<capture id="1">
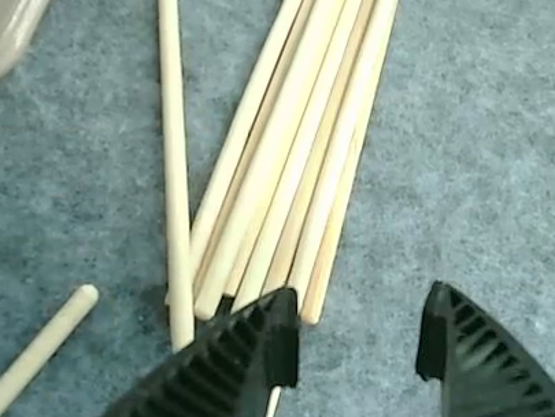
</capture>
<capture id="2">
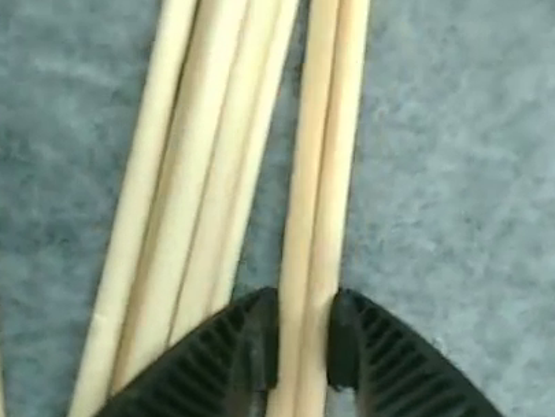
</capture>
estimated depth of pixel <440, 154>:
0.118m.
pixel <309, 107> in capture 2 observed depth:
0.115m.
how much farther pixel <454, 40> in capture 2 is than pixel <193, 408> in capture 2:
0.025m.
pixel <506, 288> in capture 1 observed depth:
0.177m.
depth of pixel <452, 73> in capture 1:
0.198m.
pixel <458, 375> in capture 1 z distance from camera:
0.098m.
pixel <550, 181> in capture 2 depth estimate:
0.119m.
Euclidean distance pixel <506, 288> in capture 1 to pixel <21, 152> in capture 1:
0.138m.
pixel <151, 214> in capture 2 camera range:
0.114m.
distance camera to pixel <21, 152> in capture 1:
0.165m.
